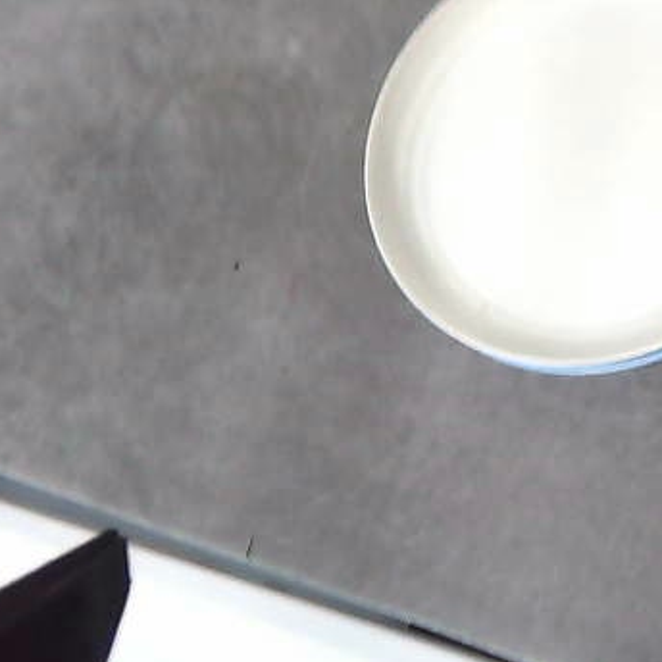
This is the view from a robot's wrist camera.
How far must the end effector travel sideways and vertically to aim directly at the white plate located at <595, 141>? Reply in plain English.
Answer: The move is 2.7 inches to the right and 0.6 inches up.
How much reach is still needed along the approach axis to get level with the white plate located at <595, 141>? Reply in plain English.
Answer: Something like 12.1 inches.
